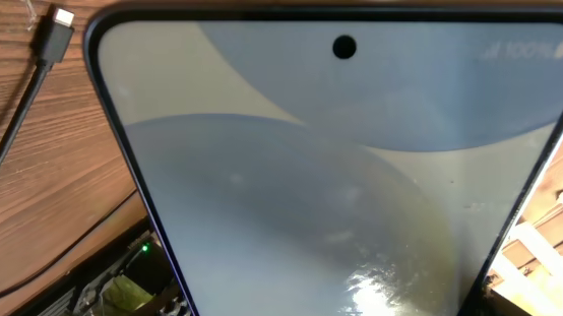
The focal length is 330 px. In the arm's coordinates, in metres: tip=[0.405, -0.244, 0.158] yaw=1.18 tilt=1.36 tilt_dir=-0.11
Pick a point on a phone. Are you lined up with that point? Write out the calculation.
Phone: pixel (339, 132)
Where the gripper would land if lowered vertically: (313, 300)
Gap right in the picture ≈ 0.040 m
Gap up in the picture ≈ 0.028 m
Picture right, in the arm's axes = (cos(yaw), sin(yaw)) = (cos(1.18), sin(1.18)) = (0.381, 0.925)
Picture up, in the arm's axes = (-sin(yaw), cos(yaw)) = (-0.925, 0.381)
Move = gap right × picture right + gap up × picture up = 0.040 × (0.381, 0.925) + 0.028 × (-0.925, 0.381) = (-0.011, 0.048) m
Target = tip + move = (0.405, -0.244) + (-0.011, 0.048) = (0.394, -0.196) m
Length of the move = √((-0.011)² + 0.048²) = 0.049 m
Lined up (within 0.02 m)? 0.049 ≥ 0.02, so no
